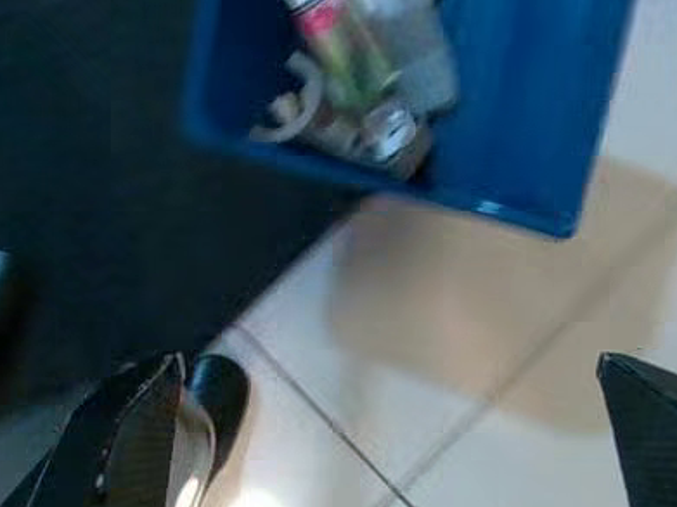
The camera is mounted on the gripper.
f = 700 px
Comparing how far the spot at pixel (x=338, y=127) and the spot at pixel (x=239, y=480) are from the camera, the nearer is the spot at pixel (x=338, y=127).
The distance from the camera to the spot at pixel (x=374, y=83) comes out to twenty-one inches.
The camera is separated from the spot at pixel (x=322, y=426) by twenty-seven inches.
The photo places the spot at pixel (x=290, y=431) at a depth of twenty-six inches.
The estimated distance from the spot at pixel (x=374, y=83) to the spot at pixel (x=312, y=447) is fourteen inches.
The spot at pixel (x=312, y=447) has a depth from the camera of twenty-six inches.
From the viewpoint of this photo, the spot at pixel (x=354, y=474) is twenty-six inches away.
